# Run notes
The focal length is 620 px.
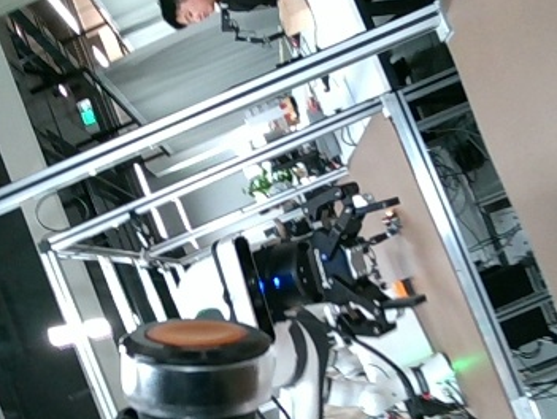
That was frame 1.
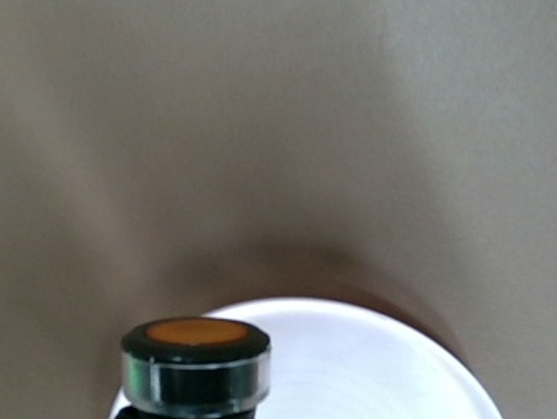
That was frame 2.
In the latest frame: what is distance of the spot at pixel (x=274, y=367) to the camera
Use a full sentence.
Seen from the camera, the spot at pixel (x=274, y=367) lies at a depth of 0.27 metres.
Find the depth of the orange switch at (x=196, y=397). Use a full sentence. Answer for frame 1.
From the lens, the orange switch at (x=196, y=397) is about 0.13 metres away.
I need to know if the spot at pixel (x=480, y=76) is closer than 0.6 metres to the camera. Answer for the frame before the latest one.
nope
